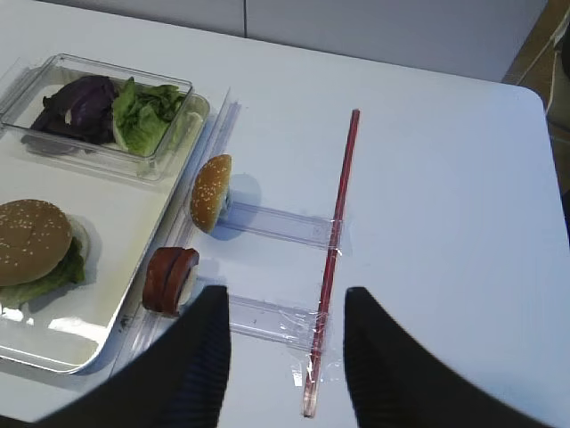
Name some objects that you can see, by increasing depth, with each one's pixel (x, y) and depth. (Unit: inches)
1. hamburger: [44, 250], 15.8 in
2. red stick: [311, 386], 16.1 in
3. white tray: [64, 330], 16.6 in
4. sesame burger bun: [209, 193], 16.8 in
5. green lettuce: [70, 268], 17.2 in
6. clear plastic container: [295, 326], 17.3 in
7. purple lettuce: [82, 109], 21.1 in
8. green lettuce: [142, 116], 21.5 in
9. clear plastic container: [20, 103], 22.7 in

